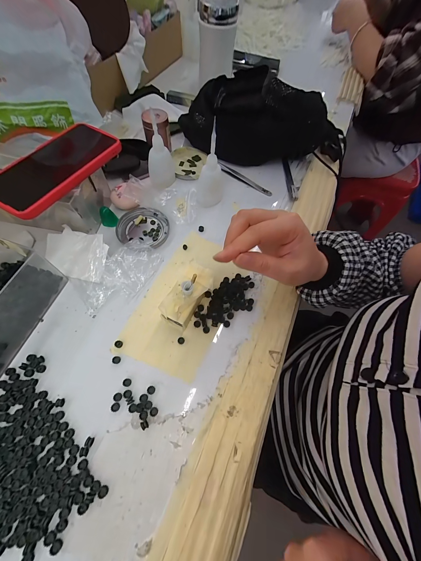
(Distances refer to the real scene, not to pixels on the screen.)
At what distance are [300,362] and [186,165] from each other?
40.9cm

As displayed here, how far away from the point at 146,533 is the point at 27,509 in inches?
4.36

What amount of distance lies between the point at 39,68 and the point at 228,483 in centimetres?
59.9

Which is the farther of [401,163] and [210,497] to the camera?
[401,163]

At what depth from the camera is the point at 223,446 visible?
0.223 m

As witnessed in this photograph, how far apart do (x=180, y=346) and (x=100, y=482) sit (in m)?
0.147

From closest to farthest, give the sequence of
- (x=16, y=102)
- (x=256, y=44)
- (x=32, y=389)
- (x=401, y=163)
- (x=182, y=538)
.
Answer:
(x=182, y=538)
(x=32, y=389)
(x=16, y=102)
(x=256, y=44)
(x=401, y=163)

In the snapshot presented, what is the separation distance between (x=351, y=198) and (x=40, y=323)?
1206 millimetres

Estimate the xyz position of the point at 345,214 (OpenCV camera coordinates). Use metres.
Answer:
(0.883, -0.434, 1.383)

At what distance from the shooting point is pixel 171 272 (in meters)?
0.309

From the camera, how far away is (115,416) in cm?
23.1

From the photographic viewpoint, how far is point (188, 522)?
19.4 cm

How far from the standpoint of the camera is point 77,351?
25.7 centimetres

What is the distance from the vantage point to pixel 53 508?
0.195 meters

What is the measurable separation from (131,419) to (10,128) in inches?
18.30

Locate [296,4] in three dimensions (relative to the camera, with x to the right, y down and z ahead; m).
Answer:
(0.343, -1.109, 0.851)

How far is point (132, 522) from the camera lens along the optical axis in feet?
0.650

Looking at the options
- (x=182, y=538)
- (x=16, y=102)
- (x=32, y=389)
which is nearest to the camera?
(x=182, y=538)

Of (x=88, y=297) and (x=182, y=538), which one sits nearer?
(x=182, y=538)

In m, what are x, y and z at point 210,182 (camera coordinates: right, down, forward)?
(0.000, -0.150, 0.325)

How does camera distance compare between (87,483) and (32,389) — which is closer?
(87,483)

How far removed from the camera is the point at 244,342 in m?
0.271

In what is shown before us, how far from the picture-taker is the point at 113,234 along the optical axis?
1.078ft
